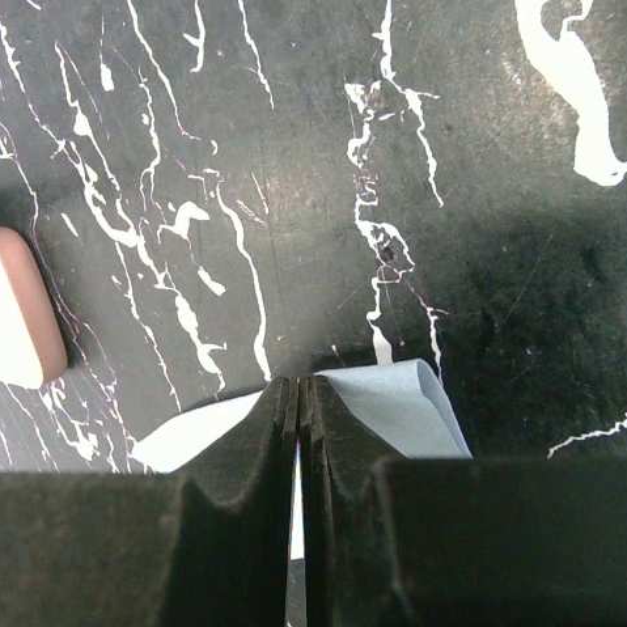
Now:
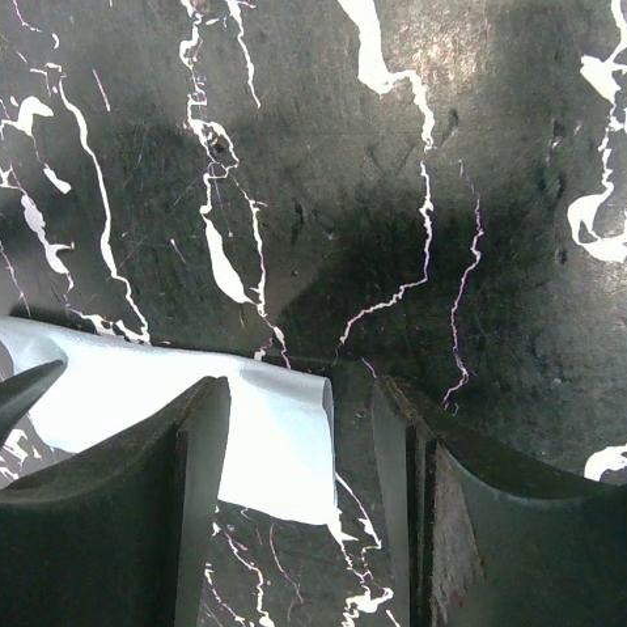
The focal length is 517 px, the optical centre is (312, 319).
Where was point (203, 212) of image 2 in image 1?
[370, 318]
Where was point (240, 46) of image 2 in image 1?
[420, 141]
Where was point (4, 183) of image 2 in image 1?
[159, 284]
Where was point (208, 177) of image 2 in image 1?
[378, 281]
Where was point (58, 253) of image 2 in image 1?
[210, 353]
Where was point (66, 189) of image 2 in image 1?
[220, 291]
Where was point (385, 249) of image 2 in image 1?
[606, 368]
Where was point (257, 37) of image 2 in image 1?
[441, 129]
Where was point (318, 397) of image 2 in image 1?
hidden
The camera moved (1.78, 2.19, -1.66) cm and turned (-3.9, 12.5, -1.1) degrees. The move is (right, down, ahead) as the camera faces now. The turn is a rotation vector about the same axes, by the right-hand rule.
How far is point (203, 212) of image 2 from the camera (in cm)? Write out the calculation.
Match in image 1: (370, 318)
Lens distortion: small
With the camera's turn undone = (370, 318) rotated by (3.9, -12.5, 1.1) degrees = (257, 283)
Shift in y = 283 - 212 = 71 px
Pixels from centre = 283 - 319 = -36 px
Depth = (focal length * move down - pixels from centre * move ahead) / shift = (517 * 2.19 - (-36) * (-1.66)) / 71 = (1132.23 - 59.76) / 71 = 1072.47 / 71 = 15.1 cm
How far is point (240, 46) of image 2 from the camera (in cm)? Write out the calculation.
Match in image 1: (420, 141)
Lens distortion: small
With the camera's turn undone = (420, 141) rotated by (3.9, -12.5, 1.1) degrees = (311, 106)
Shift in x = 311 - 240 = 71 px
Pixels from centre = 311 - 312 = -1 px
Depth = (focal length * move right - pixels from centre * move ahead) / shift = (517 * 1.78 - (-1) * (-1.66)) / 71 = (920.26 - 1.66) / 71 = 918.6 / 71 = 12.9 cm
